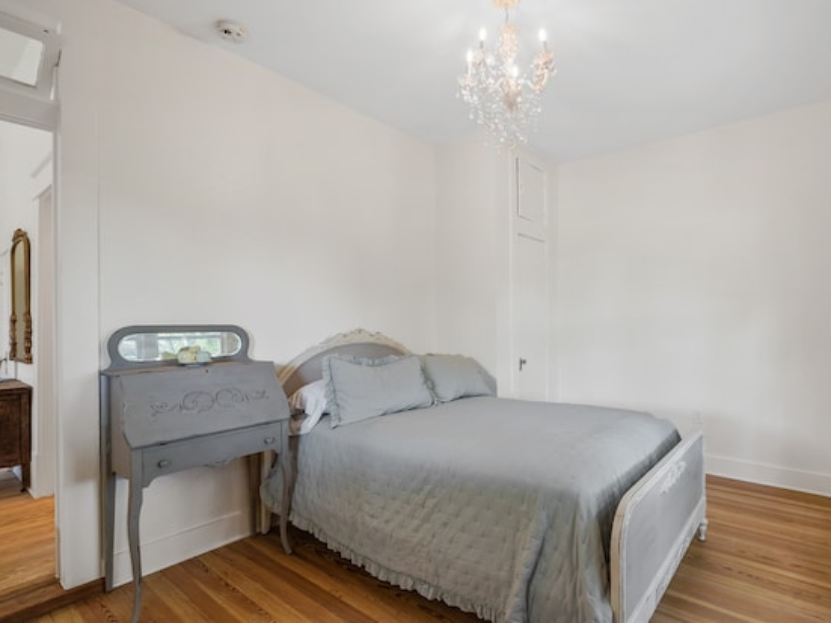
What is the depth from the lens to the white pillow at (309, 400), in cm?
248.0
